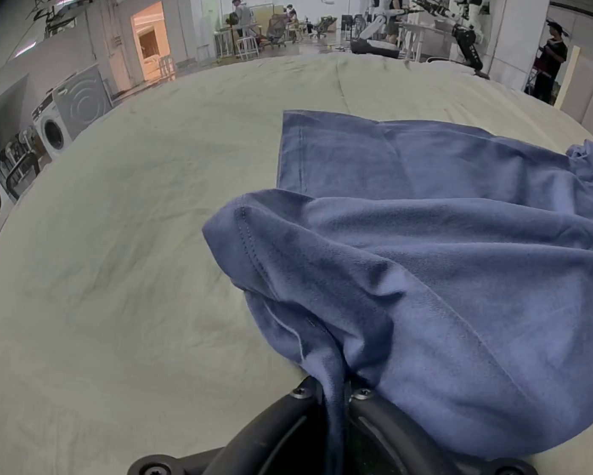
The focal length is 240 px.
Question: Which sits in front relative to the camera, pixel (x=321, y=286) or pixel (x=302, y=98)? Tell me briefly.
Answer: The closer one is pixel (x=321, y=286).

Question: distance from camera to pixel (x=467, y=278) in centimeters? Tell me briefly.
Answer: Maybe 9.5 cm.

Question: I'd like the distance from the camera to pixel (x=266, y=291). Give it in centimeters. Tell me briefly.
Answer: I'd say 10.4 cm.

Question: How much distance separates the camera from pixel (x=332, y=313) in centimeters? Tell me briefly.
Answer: Pixel (x=332, y=313) sits about 9.4 cm away.

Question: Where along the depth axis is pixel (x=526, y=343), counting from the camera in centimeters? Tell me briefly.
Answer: Its depth is about 6.9 cm.

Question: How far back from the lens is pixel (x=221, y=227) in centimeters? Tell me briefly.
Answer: Depth: 11.3 cm.

